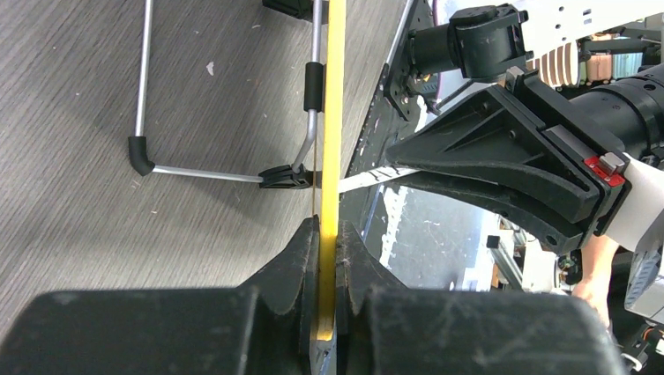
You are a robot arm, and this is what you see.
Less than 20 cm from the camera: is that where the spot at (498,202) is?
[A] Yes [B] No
B

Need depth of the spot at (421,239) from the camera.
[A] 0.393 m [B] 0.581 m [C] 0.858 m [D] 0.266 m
B

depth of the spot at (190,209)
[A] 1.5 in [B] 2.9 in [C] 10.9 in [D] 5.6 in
C

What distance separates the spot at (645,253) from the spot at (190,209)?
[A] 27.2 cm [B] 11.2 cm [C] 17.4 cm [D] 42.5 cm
A

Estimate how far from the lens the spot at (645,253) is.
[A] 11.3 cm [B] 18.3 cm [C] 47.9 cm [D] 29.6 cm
B

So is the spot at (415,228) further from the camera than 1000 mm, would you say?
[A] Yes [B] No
B

